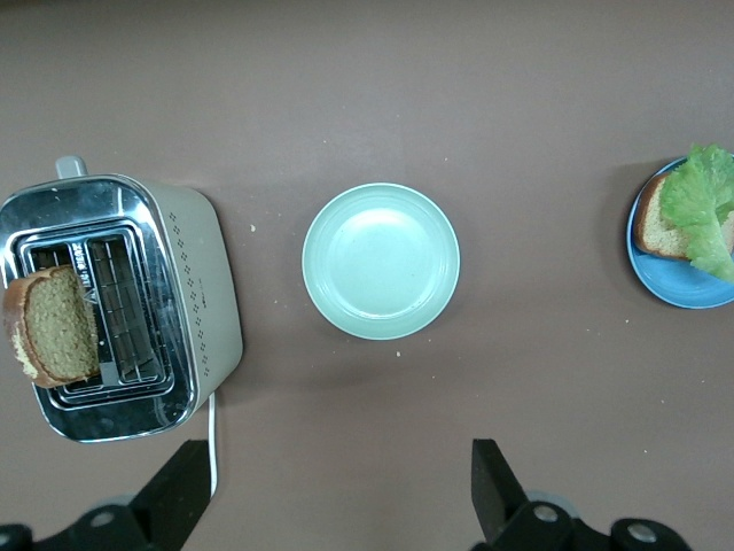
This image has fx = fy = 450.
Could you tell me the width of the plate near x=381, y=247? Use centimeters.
19.9 centimeters.
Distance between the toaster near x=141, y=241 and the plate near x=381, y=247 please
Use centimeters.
28.4 centimeters.
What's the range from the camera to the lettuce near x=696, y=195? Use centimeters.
52.2 centimeters.
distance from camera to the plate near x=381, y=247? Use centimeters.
57.7 centimeters.
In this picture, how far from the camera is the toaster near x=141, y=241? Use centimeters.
39.8 centimeters.
